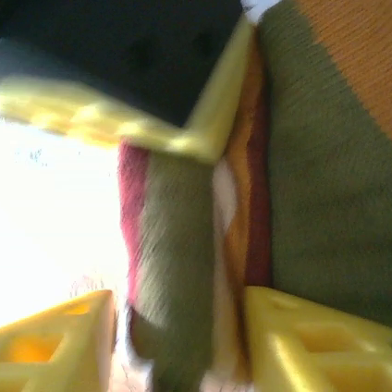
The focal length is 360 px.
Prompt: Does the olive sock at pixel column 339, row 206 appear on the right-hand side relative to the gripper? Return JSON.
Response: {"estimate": true}

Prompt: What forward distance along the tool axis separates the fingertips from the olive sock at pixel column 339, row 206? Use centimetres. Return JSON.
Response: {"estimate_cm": 0.8}

